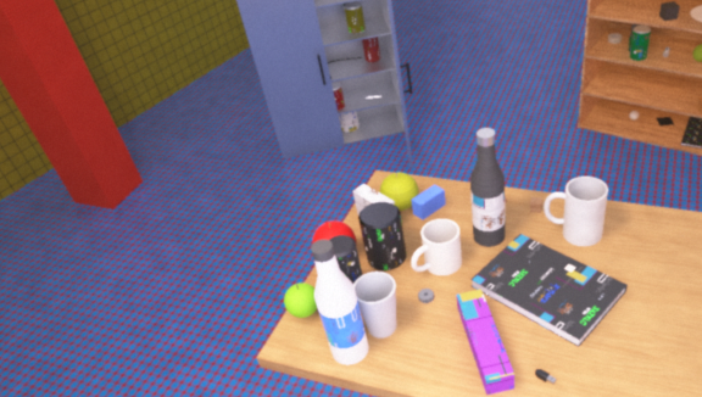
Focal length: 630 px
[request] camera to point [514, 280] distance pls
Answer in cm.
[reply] 104.4 centimeters.
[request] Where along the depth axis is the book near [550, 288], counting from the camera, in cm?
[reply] 101.7 centimeters.
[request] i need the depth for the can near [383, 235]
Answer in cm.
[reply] 108.4 centimeters.
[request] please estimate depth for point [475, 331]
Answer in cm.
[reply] 94.9 centimeters.
